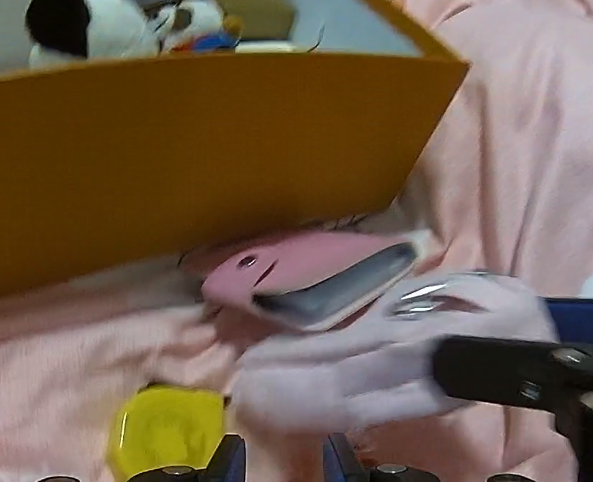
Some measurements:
**How far is the spot at (93, 396) located from the spot at (171, 300)? In cm, please. No need to be exact.**
approximately 6 centimeters

**Tell me how far into the scene the spot at (66, 29) sits, measured from the camera. In cm, please. No need to be exact.**
approximately 26 centimeters

**Estimate the extra distance from the camera to the spot at (278, 157) compared with the spot at (10, 432). In cm, please. No need to be exact.**
approximately 7 centimeters

**What's the depth of the spot at (235, 362) in this frame? In cm, please. No need to be exact.**
approximately 25 centimeters

**Given the spot at (93, 396) and the spot at (171, 300), return the one closer to the camera.**
the spot at (93, 396)

